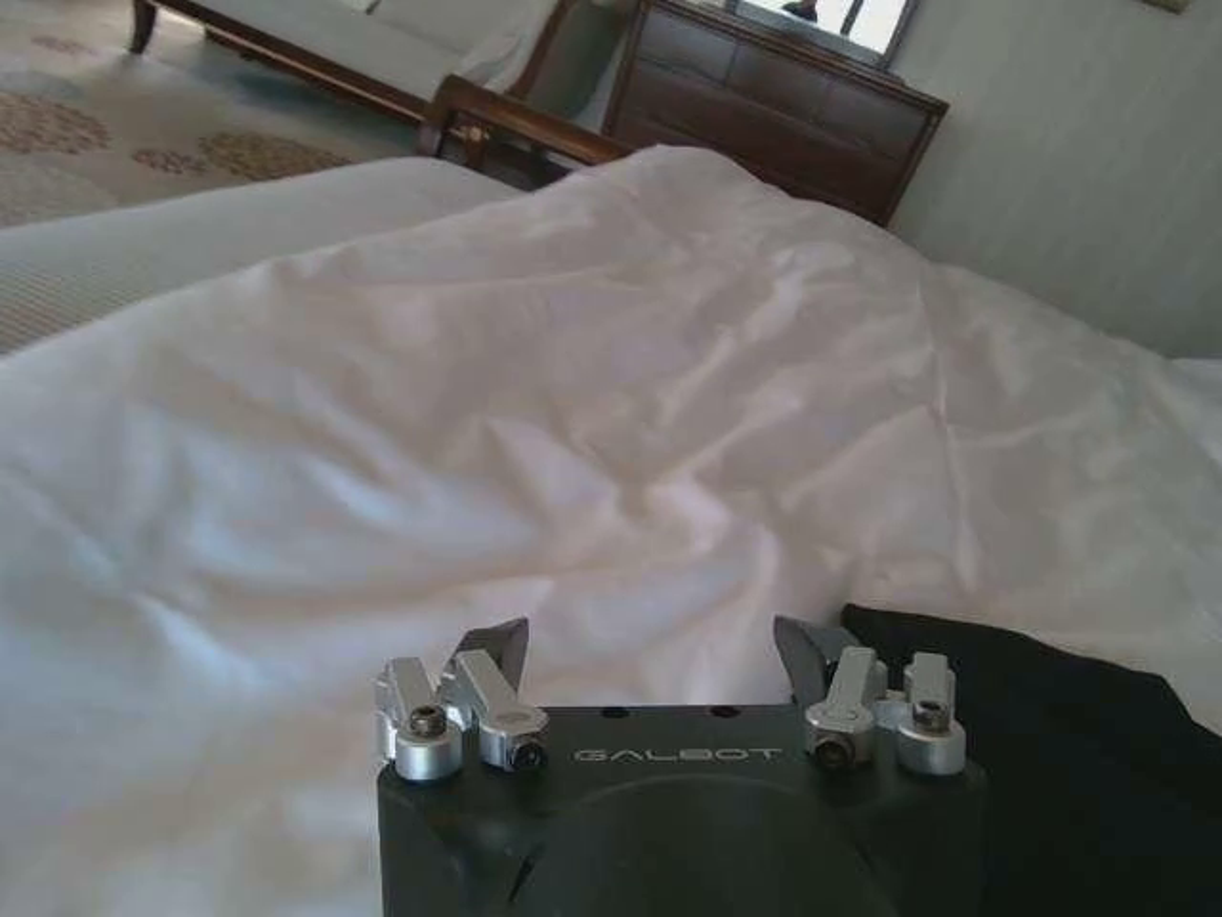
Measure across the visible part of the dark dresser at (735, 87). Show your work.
Physical size ≈ 110.4 cm
Opposite edges: (627, 53), (924, 147)
Apparent size = √((924 − 627)² + (147 − 53)²) = 312 px
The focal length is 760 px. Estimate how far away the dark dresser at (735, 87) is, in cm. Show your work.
Distance = focal length × physical size / apparent size = 760 × 110.4 / 312 = 268.9 cm
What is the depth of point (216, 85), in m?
2.943
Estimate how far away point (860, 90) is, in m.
2.561
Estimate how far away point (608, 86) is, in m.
2.925
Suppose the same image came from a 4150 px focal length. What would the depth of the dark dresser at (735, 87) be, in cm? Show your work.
Distance = focal length × physical size / apparent size = 4150 × 110.4 / 312 = 1468.5 cm
